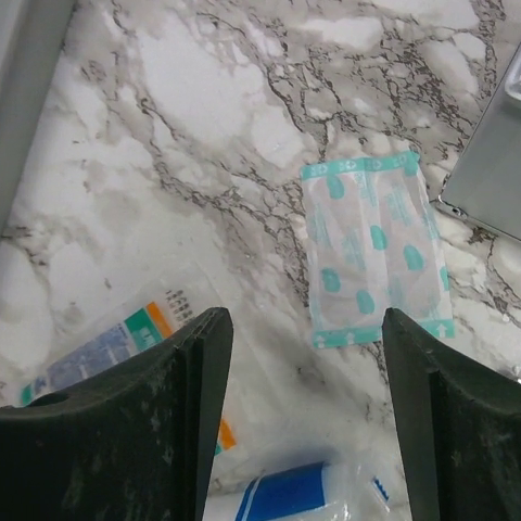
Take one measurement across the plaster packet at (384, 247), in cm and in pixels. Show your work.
Actual size ≈ 6.3 cm
Endpoints: (307, 254), (441, 243)
Size in pixels = √((441 - 307)² + (254 - 243)²) = 134 px
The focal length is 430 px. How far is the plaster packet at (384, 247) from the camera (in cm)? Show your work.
Distance from the camera = focal length · actual size / size in pixels = 430 · 6.3 / 134 = 20.2 cm
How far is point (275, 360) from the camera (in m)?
0.206
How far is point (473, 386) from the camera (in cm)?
7.8
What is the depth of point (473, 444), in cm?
5.9
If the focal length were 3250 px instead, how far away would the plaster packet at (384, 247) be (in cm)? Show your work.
Distance from the camera = focal length · actual size / size in pixels = 3250 · 6.3 / 134 = 152.8 cm
